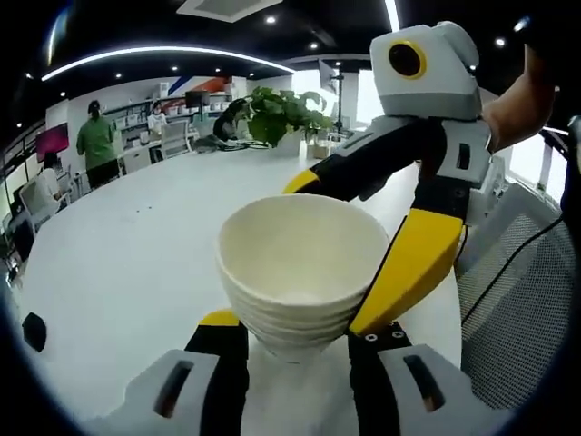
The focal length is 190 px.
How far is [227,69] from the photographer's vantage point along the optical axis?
4.481 metres

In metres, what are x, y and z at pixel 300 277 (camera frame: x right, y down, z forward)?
(0.004, 0.034, 0.105)

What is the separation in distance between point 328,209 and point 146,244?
306 millimetres

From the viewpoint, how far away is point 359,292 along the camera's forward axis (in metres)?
0.061

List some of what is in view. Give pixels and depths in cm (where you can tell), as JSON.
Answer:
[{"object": "white table", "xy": [136, 254], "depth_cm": 22.5}, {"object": "grey mesh chair", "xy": [518, 301]}, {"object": "potted plant", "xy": [281, 113], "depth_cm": 60.8}]

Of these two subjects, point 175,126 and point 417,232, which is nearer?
point 417,232

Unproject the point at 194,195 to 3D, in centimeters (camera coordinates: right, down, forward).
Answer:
(-24.1, -5.4, 41.8)

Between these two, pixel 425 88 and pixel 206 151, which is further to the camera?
pixel 206 151

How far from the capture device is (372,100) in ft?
14.248

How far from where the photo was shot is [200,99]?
3069 millimetres

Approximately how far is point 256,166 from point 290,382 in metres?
0.615

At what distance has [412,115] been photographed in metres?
0.102

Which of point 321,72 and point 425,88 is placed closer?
point 425,88

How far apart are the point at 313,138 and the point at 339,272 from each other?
0.736 meters

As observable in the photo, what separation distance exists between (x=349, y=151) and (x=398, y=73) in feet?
0.221

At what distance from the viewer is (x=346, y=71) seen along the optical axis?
14.514ft

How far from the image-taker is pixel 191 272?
212mm

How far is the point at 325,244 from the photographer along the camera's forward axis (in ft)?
0.342
